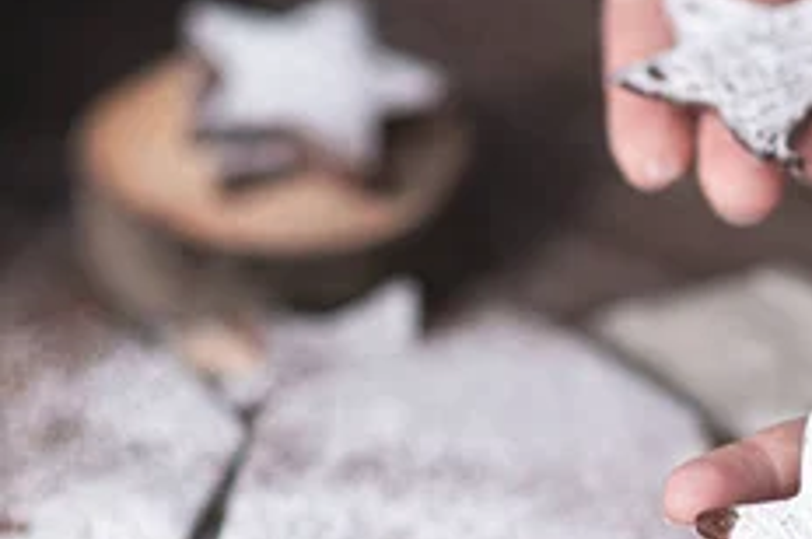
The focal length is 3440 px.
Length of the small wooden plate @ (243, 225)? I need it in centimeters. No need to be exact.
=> 10
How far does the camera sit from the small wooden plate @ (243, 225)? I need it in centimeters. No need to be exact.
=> 93
